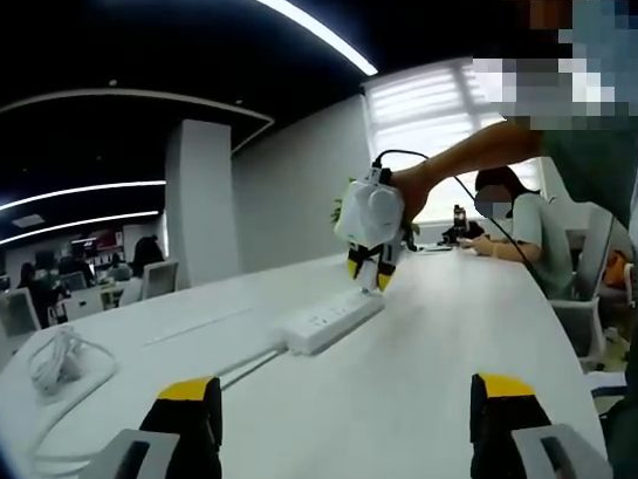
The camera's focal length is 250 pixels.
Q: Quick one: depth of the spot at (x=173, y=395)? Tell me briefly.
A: Measured from the camera, the spot at (x=173, y=395) is 7 centimetres away.
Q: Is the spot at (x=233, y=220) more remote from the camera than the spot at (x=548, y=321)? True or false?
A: true
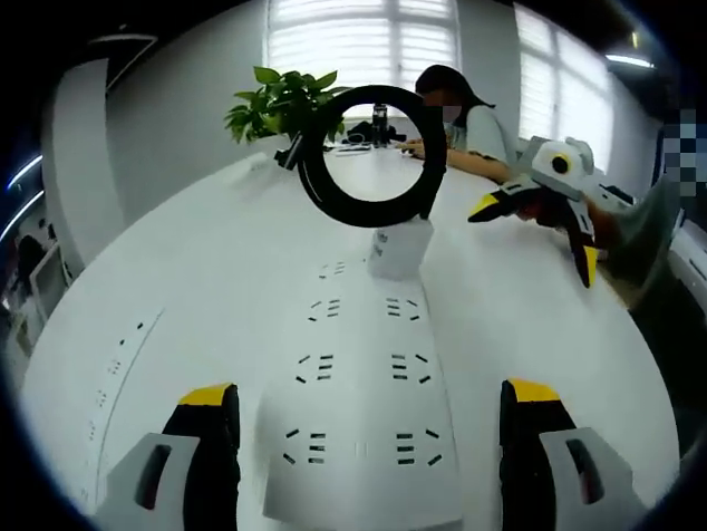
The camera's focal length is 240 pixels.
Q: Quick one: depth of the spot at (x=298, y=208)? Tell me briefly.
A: Measured from the camera, the spot at (x=298, y=208) is 39 centimetres away.
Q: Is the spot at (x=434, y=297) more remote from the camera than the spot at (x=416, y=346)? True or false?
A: true
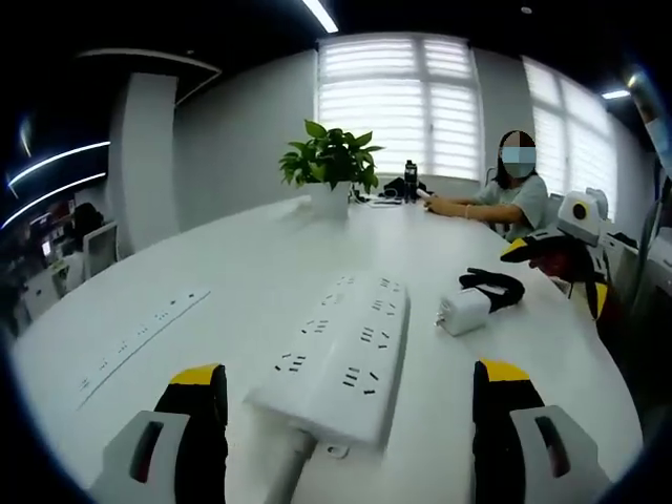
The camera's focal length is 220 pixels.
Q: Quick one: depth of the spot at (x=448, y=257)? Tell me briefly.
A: Measured from the camera, the spot at (x=448, y=257) is 39 centimetres away.
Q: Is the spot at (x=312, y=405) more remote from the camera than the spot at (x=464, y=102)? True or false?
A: false
